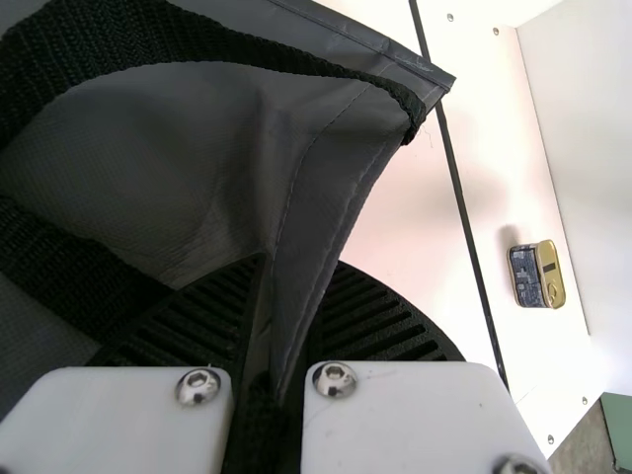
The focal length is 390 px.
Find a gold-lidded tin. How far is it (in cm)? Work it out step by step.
Location: (534, 264)
Edge pixels: (530, 244), (542, 307)
Size in the image = √((542 - 530)² + (307 - 244)²) = 64 px
True size ≈ 9.2 cm
Distance = focal length · true size / size in the image = 390 · 9.2 / 64 = 56.1 cm
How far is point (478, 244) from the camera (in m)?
0.540
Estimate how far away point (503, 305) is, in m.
0.554
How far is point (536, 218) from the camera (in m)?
0.652
